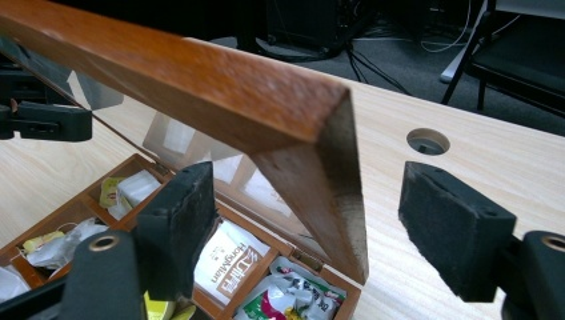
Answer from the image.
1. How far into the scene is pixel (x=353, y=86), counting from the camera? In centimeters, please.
45.3 centimeters
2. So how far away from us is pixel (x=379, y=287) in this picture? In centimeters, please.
24.6 centimeters
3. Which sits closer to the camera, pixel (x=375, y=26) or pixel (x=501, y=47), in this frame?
pixel (x=501, y=47)
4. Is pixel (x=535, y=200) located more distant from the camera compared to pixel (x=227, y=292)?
yes
